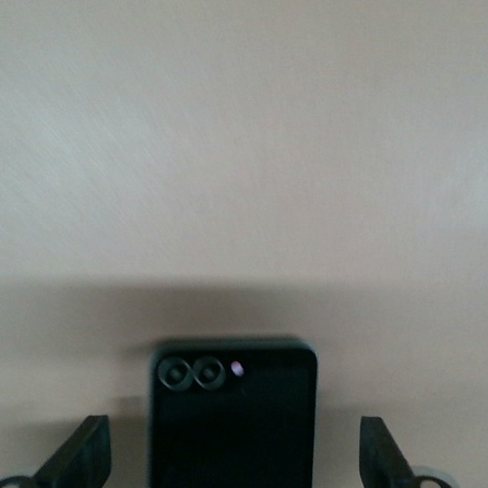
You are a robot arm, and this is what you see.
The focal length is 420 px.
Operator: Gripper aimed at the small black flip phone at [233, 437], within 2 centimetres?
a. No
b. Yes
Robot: b
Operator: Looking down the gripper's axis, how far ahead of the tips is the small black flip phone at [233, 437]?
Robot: 0.9 centimetres.
